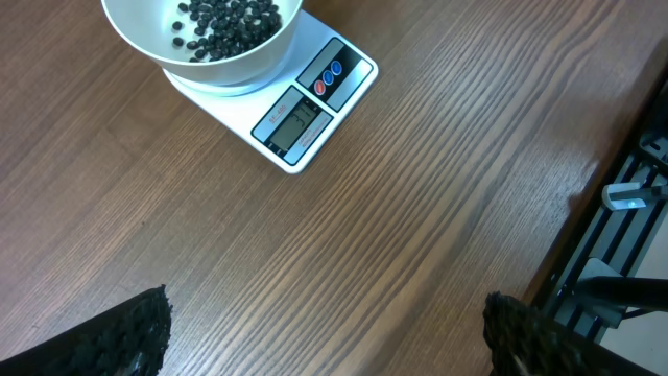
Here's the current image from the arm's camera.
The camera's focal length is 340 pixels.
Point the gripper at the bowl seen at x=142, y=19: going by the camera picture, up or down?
I'd say up.
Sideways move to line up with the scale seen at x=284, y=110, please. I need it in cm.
Estimate: 5.1 cm left.
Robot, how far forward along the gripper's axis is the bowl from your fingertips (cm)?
Estimated 27.1 cm.
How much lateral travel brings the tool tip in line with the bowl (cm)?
Around 17.6 cm left.
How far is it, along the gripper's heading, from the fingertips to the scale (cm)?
26.5 cm.
